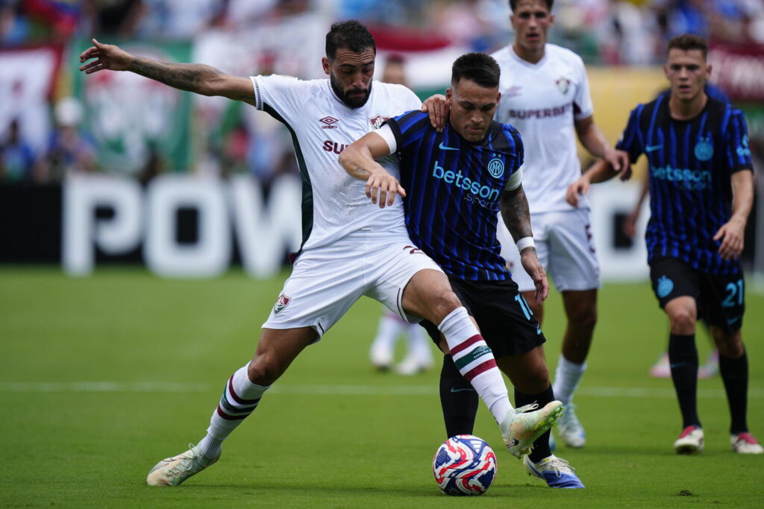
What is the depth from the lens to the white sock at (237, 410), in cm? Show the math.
Opposite edges: (249, 362), (208, 457)
Actual span across the line of sight ≈ 37.3 cm
Span in pixels = √((249 − 208)² + (457 − 362)²) = 103 px
Focal length ≈ 8410 px
Depth = focal length × actual span ÷ span in pixels = 8410 × 37.3 ÷ 103 = 3045.6 cm
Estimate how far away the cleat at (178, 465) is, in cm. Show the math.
Opposite edges: (152, 486), (219, 451)
Actual span across the line of sight ≈ 27.5 cm
Span in pixels = √((219 − 152)² + (486 − 451)²) = 76 px
Depth = focal length × actual span ÷ span in pixels = 8410 × 27.5 ÷ 76 = 3043.1 cm
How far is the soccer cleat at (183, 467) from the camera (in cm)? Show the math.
Opposite edges: (152, 486), (219, 449)
Actual span across the line of sight ≈ 27.5 cm
Span in pixels = √((219 − 152)² + (486 − 449)²) = 77 px
Depth = focal length × actual span ÷ span in pixels = 8410 × 27.5 ÷ 77 = 3003.6 cm
